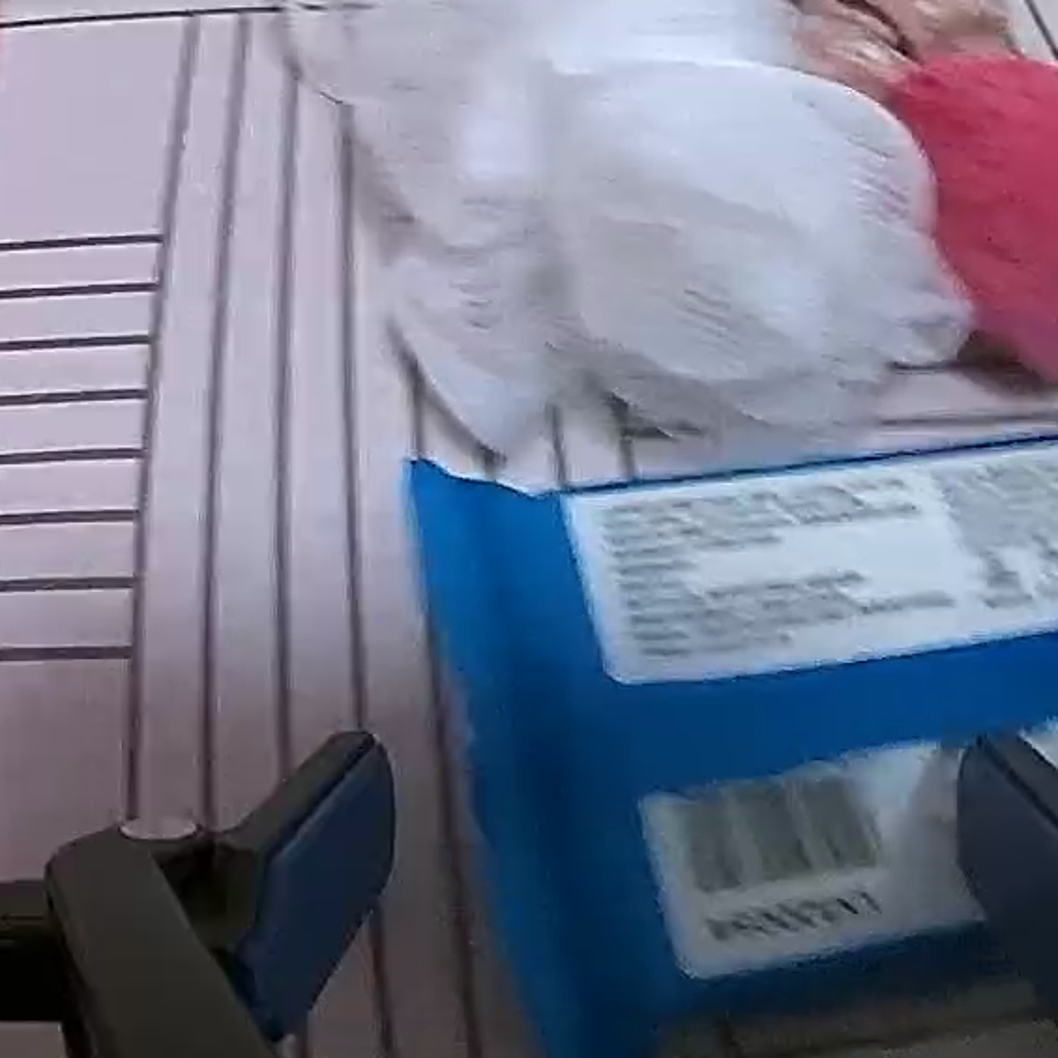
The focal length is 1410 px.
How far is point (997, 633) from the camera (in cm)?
17.9
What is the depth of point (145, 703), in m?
0.174
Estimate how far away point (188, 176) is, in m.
0.229
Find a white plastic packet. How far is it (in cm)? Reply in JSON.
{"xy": [617, 190], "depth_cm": 17.0}
